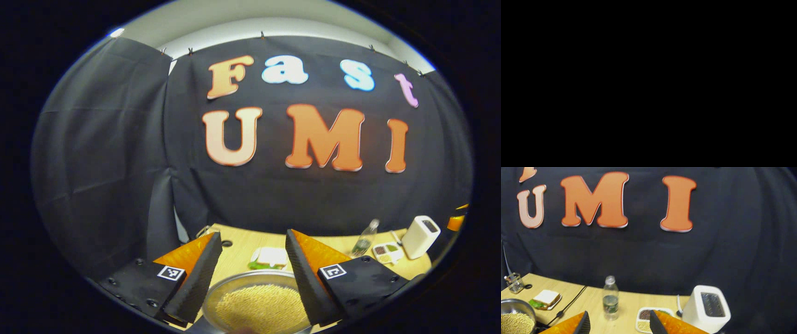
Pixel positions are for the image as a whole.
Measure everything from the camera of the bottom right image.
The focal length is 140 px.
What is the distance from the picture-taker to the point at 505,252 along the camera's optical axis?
58.4 centimetres

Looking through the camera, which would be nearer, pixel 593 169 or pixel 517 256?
pixel 593 169

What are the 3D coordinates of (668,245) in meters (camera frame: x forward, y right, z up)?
(0.581, 0.084, 0.025)

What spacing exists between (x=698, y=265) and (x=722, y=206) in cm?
32.1

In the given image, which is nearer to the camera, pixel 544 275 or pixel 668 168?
pixel 668 168

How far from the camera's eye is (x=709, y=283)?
64.5cm

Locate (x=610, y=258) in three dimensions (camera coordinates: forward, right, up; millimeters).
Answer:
(598, -172, -35)

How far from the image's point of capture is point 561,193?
0.49 meters

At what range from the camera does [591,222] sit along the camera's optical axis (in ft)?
1.74

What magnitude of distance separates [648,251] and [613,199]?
281 mm

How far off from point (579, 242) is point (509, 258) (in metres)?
0.68

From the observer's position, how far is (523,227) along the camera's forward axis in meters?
0.53

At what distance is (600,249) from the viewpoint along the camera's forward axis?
0.58m

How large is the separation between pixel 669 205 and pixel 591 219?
0.32 meters

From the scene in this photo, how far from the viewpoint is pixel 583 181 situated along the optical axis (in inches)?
18.44

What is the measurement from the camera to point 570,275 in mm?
634

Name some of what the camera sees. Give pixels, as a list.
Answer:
- pot (506, 315)
